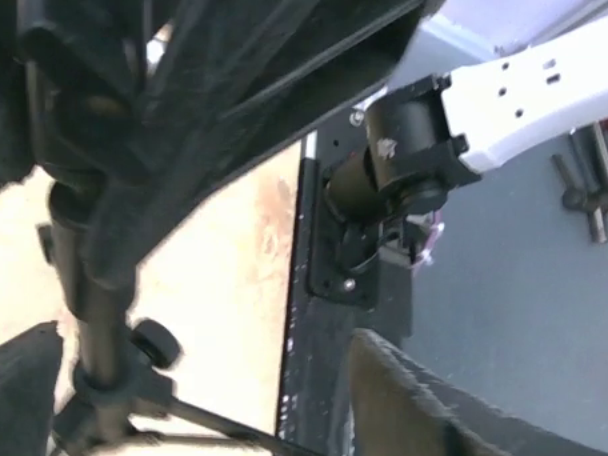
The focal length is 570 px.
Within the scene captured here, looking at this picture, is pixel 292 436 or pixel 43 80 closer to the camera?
pixel 43 80

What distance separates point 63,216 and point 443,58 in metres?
0.658

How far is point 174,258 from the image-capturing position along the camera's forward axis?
43.3 centimetres

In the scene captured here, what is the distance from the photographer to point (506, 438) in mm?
82

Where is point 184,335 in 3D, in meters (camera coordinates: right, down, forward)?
(-0.090, 0.080, 0.418)

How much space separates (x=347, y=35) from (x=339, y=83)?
1.8cm

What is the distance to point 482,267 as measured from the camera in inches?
24.20

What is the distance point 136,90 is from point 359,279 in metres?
0.440

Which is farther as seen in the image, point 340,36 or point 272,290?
point 272,290

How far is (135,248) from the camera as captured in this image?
0.102 meters

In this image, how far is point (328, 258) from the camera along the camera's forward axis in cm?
50.2

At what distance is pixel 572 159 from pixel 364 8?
0.733 meters

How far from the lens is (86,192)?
9.8cm

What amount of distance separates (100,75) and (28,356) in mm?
65

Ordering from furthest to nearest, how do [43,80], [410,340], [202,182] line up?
[410,340]
[202,182]
[43,80]

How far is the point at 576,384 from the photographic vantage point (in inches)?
24.97

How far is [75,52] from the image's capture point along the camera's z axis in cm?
8.3

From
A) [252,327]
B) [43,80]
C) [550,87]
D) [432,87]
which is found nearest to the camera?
[43,80]

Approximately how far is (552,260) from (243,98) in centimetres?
65.5

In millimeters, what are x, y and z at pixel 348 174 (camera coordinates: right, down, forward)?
(36, -45, 492)

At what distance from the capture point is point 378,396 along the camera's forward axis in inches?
4.67

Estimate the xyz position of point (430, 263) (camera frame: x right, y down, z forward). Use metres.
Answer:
(0.120, 0.035, 0.575)

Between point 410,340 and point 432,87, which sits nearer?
point 432,87
